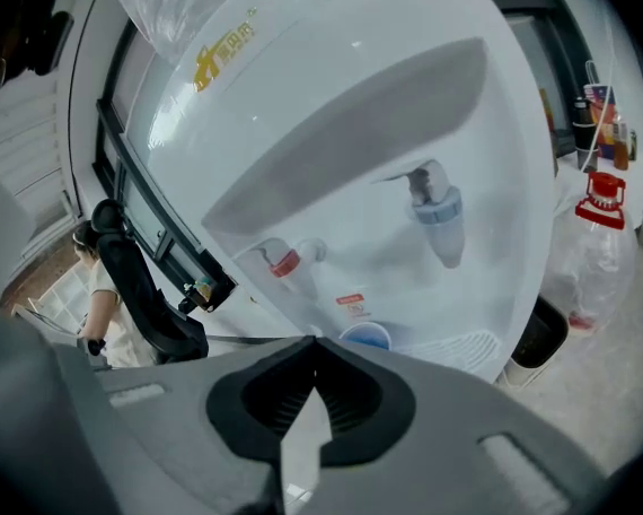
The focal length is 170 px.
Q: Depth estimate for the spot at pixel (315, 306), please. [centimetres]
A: 21.7
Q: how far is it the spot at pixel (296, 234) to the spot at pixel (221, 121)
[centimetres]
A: 11.2
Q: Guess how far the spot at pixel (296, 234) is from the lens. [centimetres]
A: 16.5
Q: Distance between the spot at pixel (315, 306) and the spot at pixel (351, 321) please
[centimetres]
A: 5.4
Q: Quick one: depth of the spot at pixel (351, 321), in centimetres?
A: 22.2
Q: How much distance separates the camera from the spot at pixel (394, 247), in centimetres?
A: 14.5
